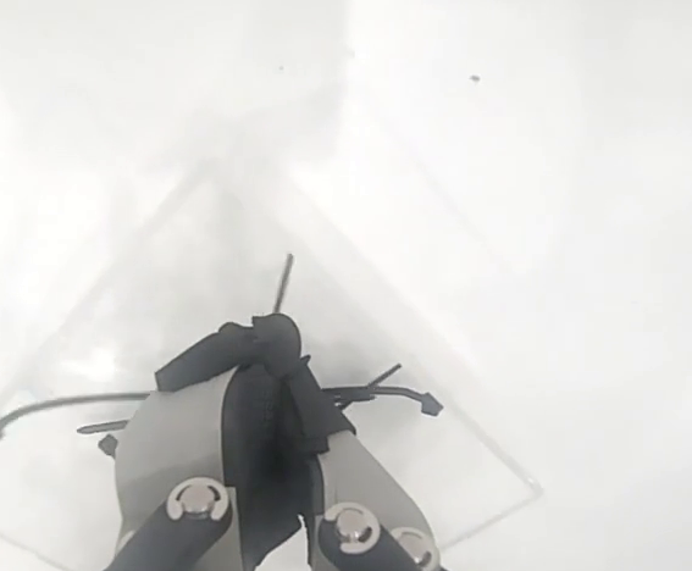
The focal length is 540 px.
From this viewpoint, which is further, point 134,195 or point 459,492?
point 459,492

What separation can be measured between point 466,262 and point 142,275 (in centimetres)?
7.7

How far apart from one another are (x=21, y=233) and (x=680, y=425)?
18.0cm

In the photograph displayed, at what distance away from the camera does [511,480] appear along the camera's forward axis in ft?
0.535

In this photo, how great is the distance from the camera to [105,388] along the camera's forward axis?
13.6 centimetres

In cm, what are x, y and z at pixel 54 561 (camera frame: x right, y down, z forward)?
(-9.9, 9.3, 15.8)

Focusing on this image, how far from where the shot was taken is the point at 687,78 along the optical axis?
0.412ft

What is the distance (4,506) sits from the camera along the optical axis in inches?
5.81

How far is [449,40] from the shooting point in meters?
0.117

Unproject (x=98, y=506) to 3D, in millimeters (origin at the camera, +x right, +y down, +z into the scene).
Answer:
(-77, 69, 151)

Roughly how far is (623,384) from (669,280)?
0.030 meters

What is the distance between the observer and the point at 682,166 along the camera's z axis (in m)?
0.132

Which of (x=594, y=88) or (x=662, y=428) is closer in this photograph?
(x=594, y=88)

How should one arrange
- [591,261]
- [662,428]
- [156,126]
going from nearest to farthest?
[156,126]
[591,261]
[662,428]

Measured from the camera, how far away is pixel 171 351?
0.134 metres

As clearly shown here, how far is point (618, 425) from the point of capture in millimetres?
159

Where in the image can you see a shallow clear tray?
(471,469)

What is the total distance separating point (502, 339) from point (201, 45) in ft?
0.314
